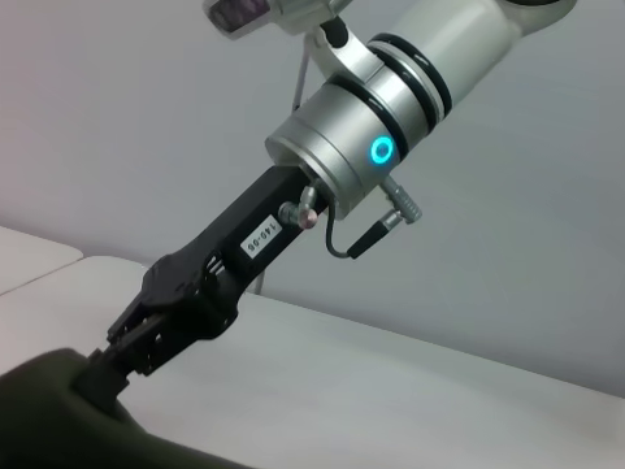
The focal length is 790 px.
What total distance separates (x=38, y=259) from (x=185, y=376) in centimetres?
26.5

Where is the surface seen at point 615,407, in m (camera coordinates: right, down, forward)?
(0.280, 0.160, 0.735)

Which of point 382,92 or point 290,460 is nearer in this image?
point 382,92

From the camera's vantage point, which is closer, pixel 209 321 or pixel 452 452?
pixel 209 321

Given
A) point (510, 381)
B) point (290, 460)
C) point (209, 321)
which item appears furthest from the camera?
point (510, 381)

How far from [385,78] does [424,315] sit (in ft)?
1.373

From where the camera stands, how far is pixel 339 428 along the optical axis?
58.2 cm

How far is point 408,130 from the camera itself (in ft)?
1.408

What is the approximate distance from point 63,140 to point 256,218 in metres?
0.492

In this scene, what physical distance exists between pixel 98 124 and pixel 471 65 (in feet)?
1.636

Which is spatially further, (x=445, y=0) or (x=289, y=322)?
(x=289, y=322)

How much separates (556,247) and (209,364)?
35.6cm

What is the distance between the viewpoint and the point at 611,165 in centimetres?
74.3

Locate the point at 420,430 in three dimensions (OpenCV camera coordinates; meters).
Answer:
(0.082, 0.149, 0.604)

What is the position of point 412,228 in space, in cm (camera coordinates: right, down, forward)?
(10.0, -0.6, 78.8)

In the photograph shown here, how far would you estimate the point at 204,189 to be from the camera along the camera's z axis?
0.820m

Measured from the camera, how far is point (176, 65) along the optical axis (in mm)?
796

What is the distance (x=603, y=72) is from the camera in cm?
72.3

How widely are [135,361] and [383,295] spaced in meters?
0.421

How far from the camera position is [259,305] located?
0.792 metres

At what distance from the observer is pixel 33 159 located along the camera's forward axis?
853 mm

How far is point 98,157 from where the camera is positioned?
2.745 ft

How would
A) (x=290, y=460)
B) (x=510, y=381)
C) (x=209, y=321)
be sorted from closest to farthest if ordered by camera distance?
(x=209, y=321) → (x=290, y=460) → (x=510, y=381)
